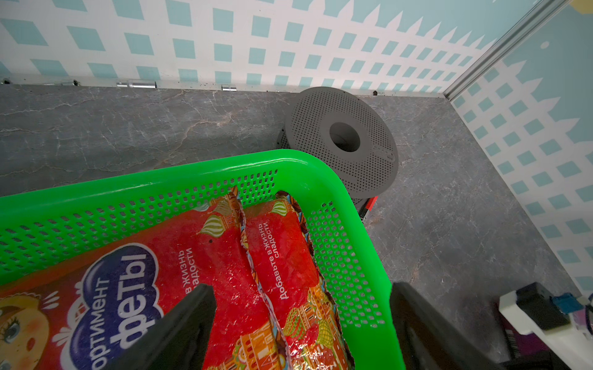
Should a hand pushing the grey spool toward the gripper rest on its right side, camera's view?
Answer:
yes
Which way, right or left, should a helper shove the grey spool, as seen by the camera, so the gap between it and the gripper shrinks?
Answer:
left
